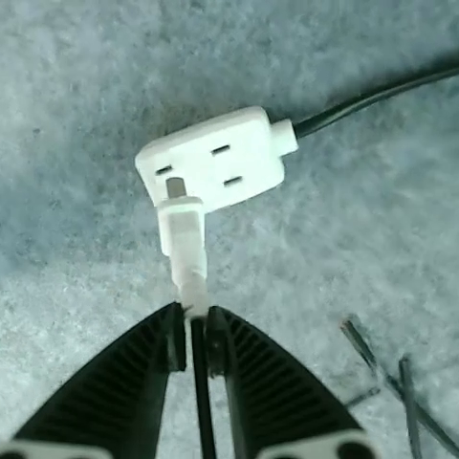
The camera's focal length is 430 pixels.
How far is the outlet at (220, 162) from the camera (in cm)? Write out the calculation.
Actual span ≈ 5.9 cm
Edges: (147, 188), (295, 136)
Apparent span = sqrt((295 - 147)^2 + (188 - 136)^2) = 157 px
Depth = focal length * actual span / apparent span = 430 * 5.9 / 157 = 16.2 cm
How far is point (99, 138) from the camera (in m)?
0.172
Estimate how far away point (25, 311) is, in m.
0.211
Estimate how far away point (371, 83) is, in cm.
15.5
